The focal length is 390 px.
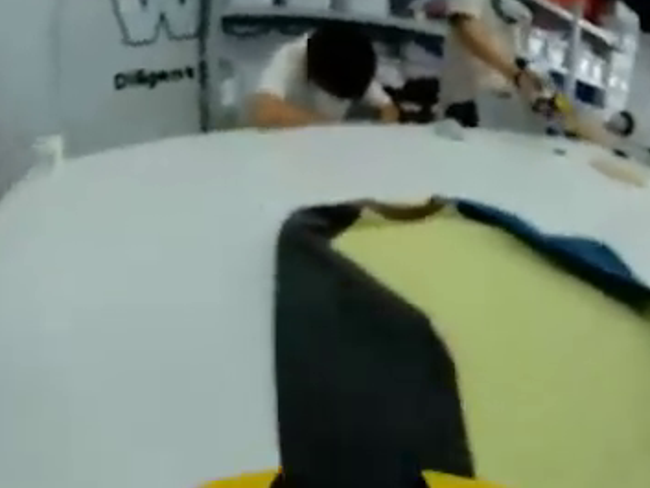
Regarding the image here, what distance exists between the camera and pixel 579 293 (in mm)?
339

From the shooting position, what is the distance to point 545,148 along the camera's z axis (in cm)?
122.1

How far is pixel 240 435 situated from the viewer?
19.8 centimetres

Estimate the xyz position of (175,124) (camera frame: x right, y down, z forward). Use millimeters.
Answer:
(-1016, -845, 2473)

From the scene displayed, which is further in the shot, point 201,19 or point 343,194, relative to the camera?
point 201,19

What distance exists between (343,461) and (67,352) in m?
0.225

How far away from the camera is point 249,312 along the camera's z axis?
304 millimetres

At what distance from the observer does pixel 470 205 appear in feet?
1.583

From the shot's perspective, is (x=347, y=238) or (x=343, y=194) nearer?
(x=347, y=238)

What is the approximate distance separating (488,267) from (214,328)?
270 millimetres

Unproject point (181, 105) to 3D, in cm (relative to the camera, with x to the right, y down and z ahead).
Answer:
(-97.6, -96.9, 244.7)

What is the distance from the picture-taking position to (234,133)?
982 millimetres

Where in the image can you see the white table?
(80,343)

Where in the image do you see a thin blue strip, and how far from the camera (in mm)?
(577,258), 370 mm

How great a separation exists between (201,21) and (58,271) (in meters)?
2.572

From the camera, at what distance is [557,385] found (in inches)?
8.96

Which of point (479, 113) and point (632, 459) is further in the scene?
point (479, 113)

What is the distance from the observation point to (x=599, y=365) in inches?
9.58

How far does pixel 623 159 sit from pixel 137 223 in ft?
6.521
